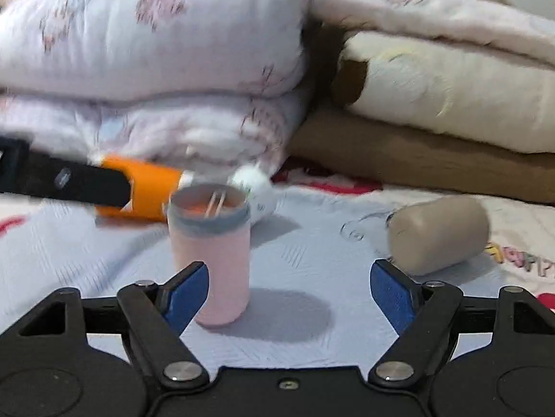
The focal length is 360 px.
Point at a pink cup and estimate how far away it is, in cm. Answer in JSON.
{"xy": [208, 216], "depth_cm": 24.3}
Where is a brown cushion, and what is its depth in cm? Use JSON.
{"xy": [343, 142], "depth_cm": 59.5}
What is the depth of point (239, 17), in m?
0.447
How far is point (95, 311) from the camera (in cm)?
8.0
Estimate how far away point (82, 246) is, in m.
0.371
